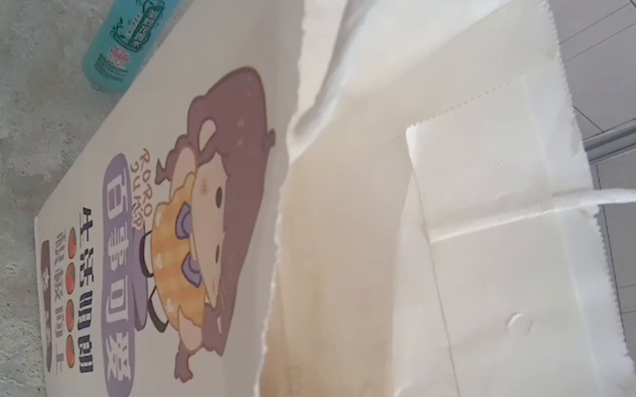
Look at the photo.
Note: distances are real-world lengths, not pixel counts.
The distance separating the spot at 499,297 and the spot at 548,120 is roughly 2.6 in.
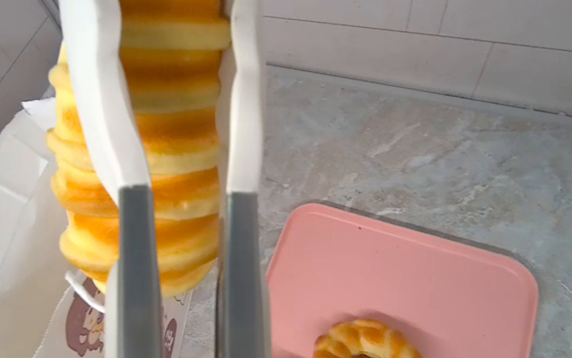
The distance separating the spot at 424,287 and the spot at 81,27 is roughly 19.0 in.
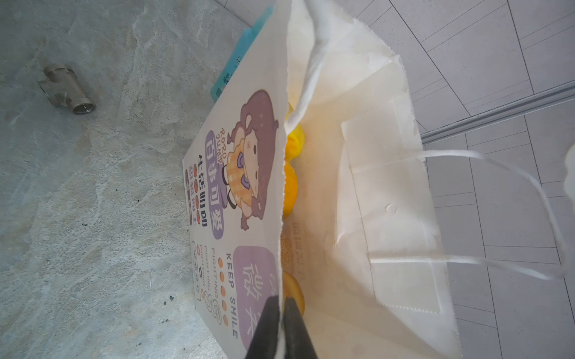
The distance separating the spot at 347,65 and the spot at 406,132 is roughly 2.6 in.
